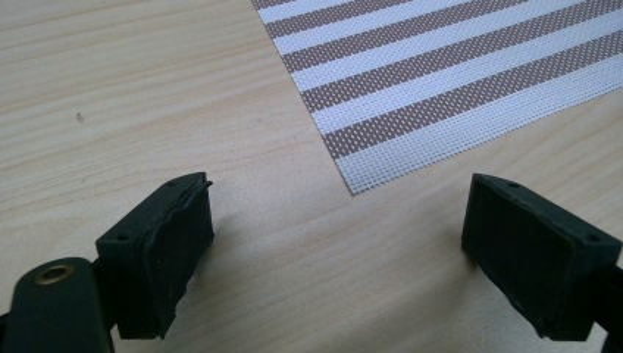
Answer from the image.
> Give me the depth of the striped mat near (454, 66).
13.7 cm
> What's the range from the camera to the spot at (391, 55)?
14.0 cm
> Tell me: the spot at (91, 74) or the spot at (400, 328), which is nearer the camera?
the spot at (400, 328)
> How far is the spot at (121, 161) from me, looking through this camera?
11.5 cm
> I want to know how far the spot at (175, 203) is from the camera.
7.5 cm
